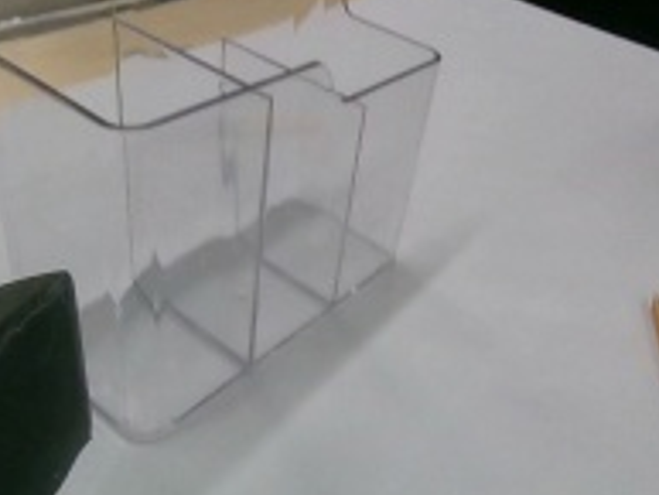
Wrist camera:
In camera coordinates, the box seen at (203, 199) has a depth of 17.7 cm.
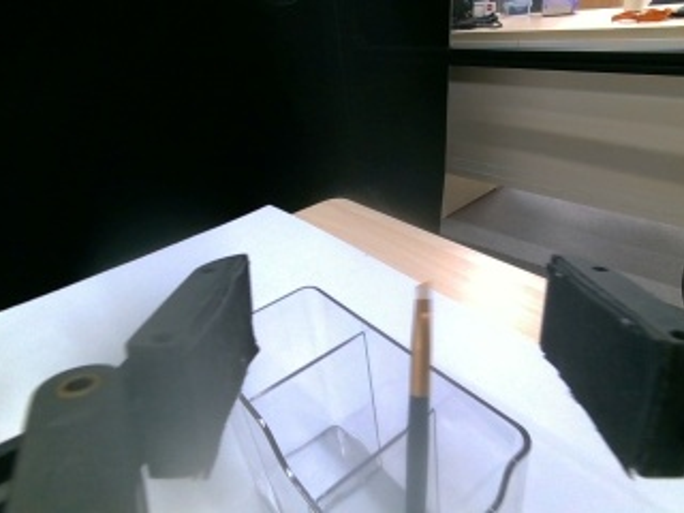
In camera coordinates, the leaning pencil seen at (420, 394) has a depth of 16.5 cm.
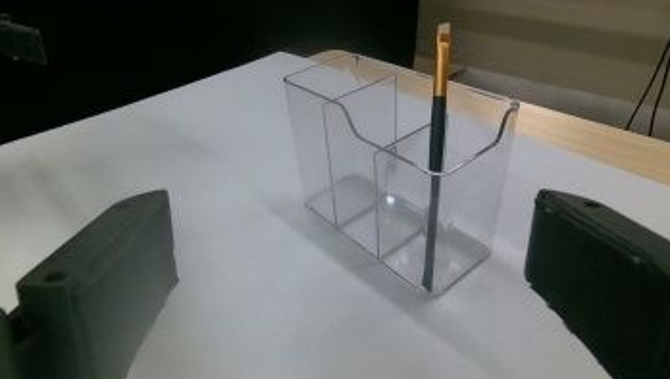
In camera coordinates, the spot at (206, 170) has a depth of 37.0 cm.
